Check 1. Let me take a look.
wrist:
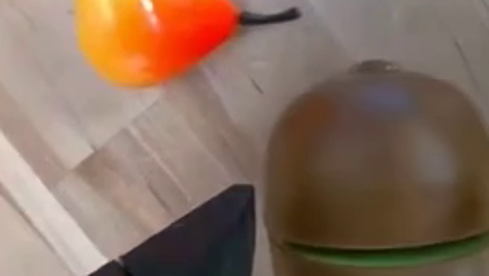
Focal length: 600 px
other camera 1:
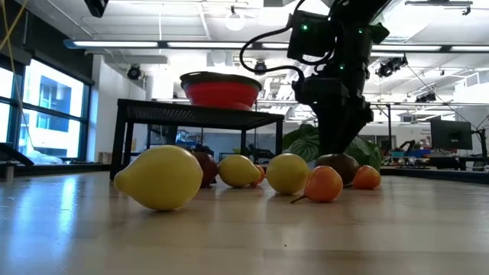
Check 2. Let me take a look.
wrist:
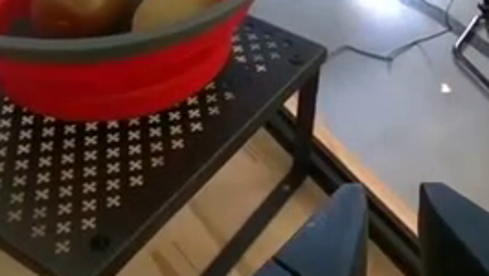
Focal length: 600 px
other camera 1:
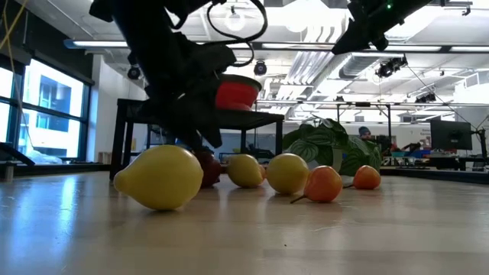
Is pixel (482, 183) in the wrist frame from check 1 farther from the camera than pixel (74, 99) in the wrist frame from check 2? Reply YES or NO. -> NO
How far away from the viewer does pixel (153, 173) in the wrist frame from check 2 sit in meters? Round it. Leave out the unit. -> 0.33
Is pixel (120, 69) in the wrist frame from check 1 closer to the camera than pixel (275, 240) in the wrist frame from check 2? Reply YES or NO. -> YES
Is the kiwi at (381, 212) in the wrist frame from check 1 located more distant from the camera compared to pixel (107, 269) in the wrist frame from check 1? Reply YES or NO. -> YES
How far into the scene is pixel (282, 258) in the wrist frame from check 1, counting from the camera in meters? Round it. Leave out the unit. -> 0.12
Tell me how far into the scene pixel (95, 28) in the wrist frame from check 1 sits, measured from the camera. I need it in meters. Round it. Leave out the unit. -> 0.13
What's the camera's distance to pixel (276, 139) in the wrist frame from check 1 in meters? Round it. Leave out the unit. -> 0.13
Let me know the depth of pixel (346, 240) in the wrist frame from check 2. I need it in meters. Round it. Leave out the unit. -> 0.08
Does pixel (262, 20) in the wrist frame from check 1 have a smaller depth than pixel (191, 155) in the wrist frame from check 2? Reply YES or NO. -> YES
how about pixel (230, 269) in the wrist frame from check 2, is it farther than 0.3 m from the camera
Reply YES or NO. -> YES
